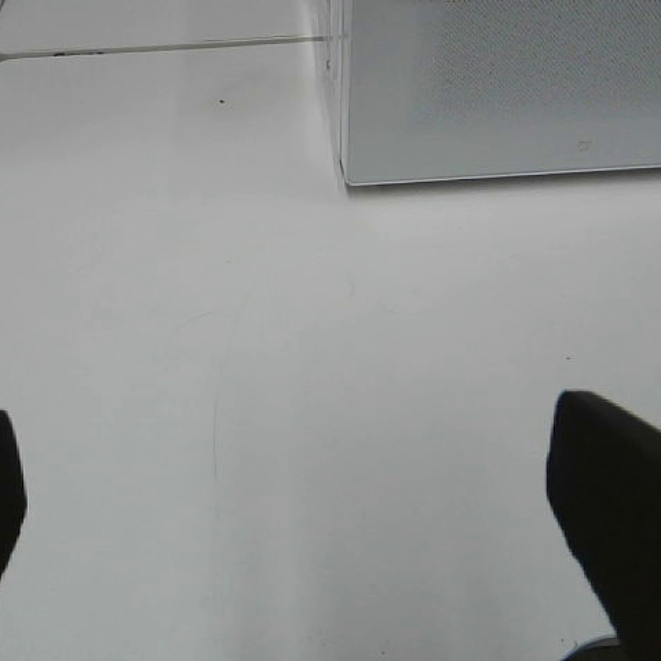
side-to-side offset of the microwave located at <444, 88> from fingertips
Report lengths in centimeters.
11.3 cm right
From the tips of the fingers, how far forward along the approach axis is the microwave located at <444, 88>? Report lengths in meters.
around 0.385 m
